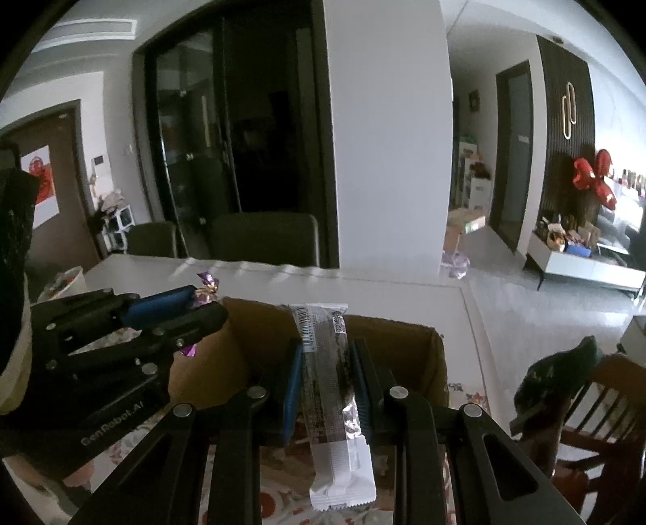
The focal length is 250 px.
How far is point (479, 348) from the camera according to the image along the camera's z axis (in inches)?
13.81

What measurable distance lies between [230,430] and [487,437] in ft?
0.249

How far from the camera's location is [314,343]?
11.6 cm

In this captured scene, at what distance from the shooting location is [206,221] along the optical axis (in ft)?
5.586

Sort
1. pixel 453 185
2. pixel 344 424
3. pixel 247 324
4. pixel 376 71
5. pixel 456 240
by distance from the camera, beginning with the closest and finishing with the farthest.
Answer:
1. pixel 344 424
2. pixel 247 324
3. pixel 376 71
4. pixel 456 240
5. pixel 453 185

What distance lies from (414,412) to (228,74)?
178.2 centimetres

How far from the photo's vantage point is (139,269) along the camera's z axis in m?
0.691

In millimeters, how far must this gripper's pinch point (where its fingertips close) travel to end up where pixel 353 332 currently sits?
104

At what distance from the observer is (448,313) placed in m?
0.435

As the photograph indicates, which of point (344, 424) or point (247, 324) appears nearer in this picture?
point (344, 424)

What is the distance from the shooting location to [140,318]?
12.4 cm

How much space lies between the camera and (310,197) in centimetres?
146.9

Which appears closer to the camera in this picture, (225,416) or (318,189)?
(225,416)

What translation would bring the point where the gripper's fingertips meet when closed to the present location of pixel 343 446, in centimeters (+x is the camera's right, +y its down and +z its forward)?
(0.6, 3.6, -4.0)

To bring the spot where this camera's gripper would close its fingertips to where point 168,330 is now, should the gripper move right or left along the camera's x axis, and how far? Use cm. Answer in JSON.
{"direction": "left", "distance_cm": 8.1}

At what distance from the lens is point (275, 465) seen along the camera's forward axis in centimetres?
21.2

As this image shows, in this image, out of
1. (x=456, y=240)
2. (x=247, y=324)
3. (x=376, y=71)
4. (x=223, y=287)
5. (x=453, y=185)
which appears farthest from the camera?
(x=453, y=185)

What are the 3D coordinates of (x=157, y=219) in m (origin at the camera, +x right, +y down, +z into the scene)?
(-1.398, -0.483, 1.666)

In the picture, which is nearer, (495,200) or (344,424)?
(344,424)

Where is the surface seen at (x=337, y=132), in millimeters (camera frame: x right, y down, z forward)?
(53, -714, 1072)

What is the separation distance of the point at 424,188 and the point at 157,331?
1.272 metres

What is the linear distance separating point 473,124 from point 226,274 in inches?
162.35

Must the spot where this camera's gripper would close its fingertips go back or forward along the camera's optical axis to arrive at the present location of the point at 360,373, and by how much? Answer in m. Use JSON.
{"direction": "back", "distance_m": 0.040}

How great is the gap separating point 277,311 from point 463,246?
252.2cm

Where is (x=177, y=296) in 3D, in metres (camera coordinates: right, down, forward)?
(-0.097, 0.012, 0.140)

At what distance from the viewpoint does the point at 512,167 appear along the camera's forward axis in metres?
2.054

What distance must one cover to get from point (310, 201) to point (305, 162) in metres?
0.246
